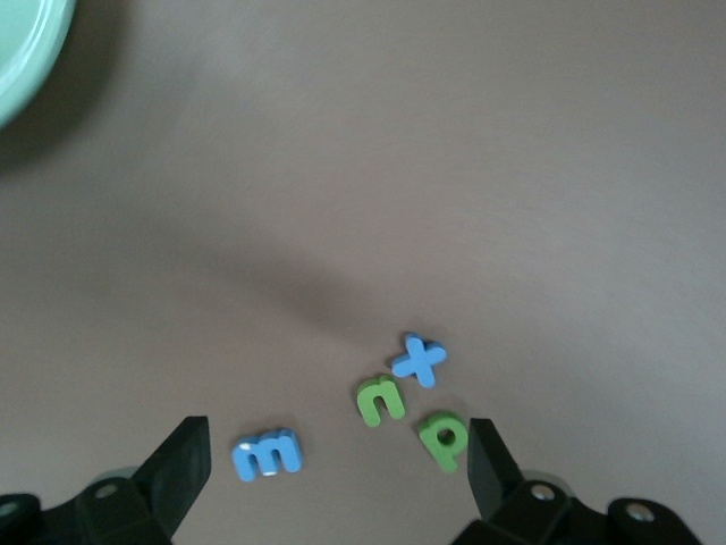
How far into the scene is the spot at (163,486), counting from the camera? In centimeters, please. 11.8 centimeters
is the spot at (453,136) further away than 40 centimeters from cam
Write 1 for yes and 0 for no. 0
Distance of the spot at (329,346) from the lens? In centimeters, please. 24.0 centimeters
From this vantage point, how far off is the spot at (551,479)? In centimeters, please. 25.9 centimeters
please estimate depth for the spot at (175,467)
In centimeters, please. 12.4 centimeters
Is the gap between the camera and the spot at (163,220) smaller than 10 centimeters? Write 1 for yes and 0 for no. 0
For this image, determine the depth of the spot at (114,291). In centimeters, please. 23.2 centimeters
